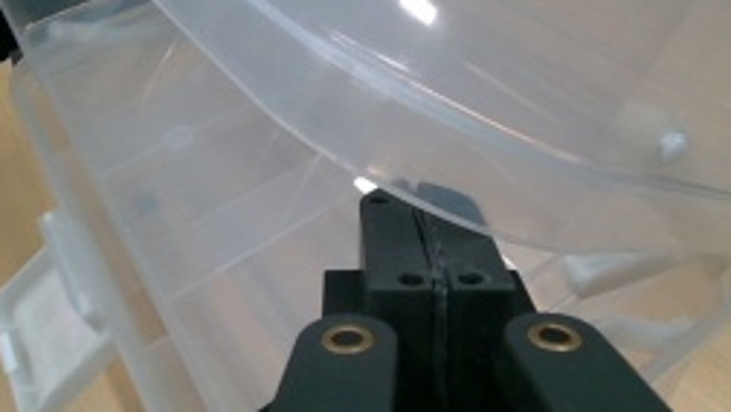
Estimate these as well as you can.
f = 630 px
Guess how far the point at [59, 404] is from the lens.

It's 232 mm away.

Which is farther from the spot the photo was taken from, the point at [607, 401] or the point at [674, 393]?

The point at [674, 393] is more distant.

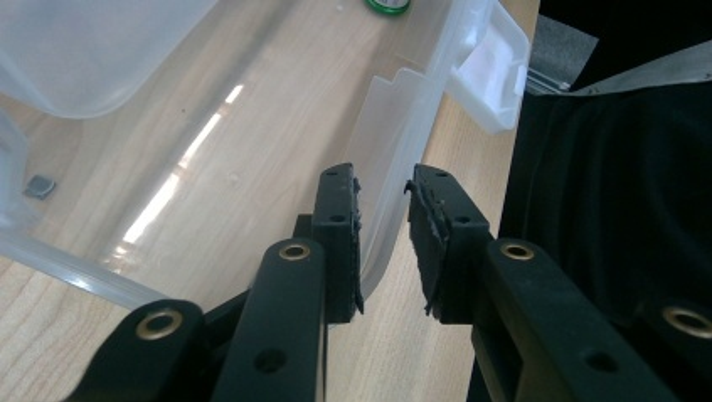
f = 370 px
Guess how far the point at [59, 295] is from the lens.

It's 163 mm away.

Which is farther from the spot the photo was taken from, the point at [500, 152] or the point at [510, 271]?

The point at [500, 152] is more distant.

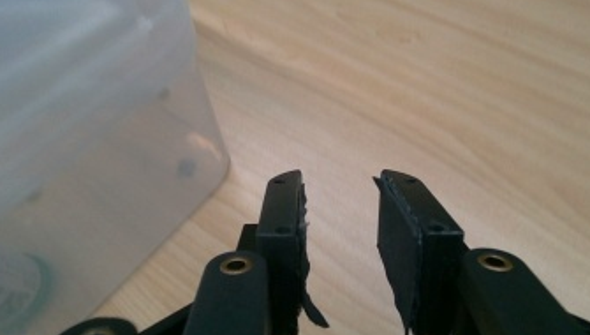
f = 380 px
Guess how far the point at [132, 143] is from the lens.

It's 159 mm away.

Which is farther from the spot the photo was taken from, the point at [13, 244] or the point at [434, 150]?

The point at [434, 150] is more distant.

